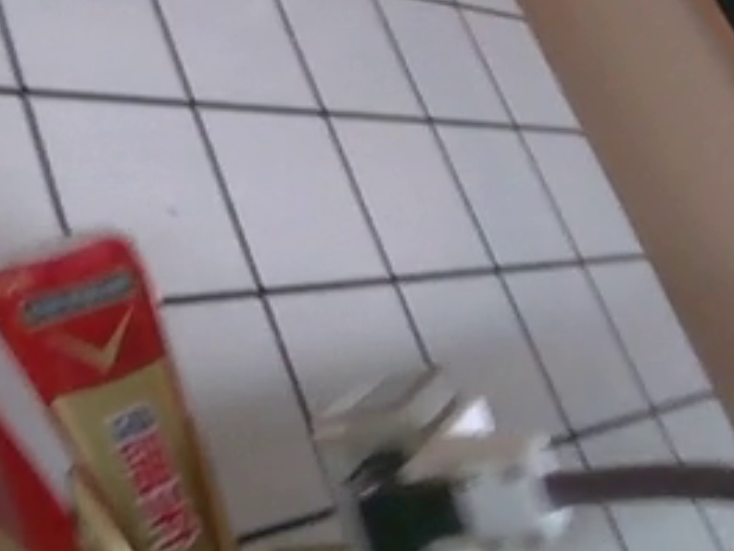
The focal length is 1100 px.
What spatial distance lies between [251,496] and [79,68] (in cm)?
20.1

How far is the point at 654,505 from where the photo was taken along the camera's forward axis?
2.203 ft

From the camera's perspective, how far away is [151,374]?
29.4 cm

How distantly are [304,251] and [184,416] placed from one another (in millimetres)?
248

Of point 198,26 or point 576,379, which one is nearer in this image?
point 198,26

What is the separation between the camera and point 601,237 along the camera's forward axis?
2.564ft

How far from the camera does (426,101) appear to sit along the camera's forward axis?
696 mm

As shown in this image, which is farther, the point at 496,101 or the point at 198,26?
the point at 496,101

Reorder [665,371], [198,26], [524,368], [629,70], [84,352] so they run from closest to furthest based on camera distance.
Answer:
[84,352] → [198,26] → [524,368] → [665,371] → [629,70]

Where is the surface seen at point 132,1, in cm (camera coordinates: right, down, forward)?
(-11.6, -13.6, 52.8)

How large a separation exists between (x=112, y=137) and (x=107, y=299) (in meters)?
0.207

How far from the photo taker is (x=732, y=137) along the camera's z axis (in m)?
0.841

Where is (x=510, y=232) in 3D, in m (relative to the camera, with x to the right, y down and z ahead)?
(0.085, -0.028, 0.698)

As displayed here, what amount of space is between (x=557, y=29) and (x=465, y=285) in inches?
13.99

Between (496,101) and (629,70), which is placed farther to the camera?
(629,70)

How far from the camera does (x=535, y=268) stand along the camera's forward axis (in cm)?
69.6

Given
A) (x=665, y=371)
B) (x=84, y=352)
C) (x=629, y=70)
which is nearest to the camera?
(x=84, y=352)

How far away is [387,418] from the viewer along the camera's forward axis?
0.252 meters

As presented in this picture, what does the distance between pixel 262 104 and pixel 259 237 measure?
0.281 feet

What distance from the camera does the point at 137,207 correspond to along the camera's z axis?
472 millimetres

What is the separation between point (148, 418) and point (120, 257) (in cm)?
4.3

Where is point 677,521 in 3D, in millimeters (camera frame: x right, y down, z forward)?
(172, 137, 681)

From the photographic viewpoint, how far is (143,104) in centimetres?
50.3
